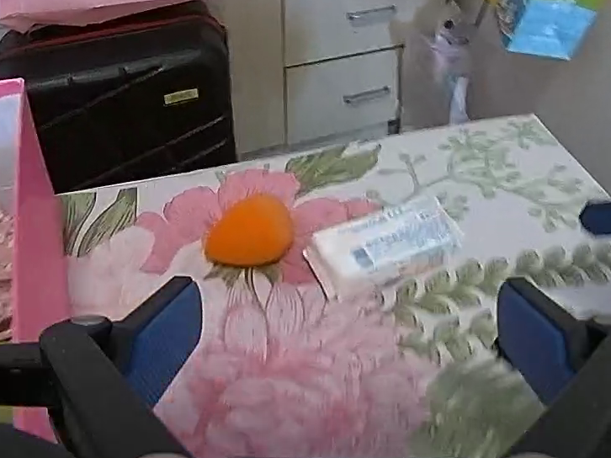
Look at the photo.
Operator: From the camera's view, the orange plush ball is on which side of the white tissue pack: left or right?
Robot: left
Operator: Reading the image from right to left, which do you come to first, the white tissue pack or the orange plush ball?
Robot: the white tissue pack
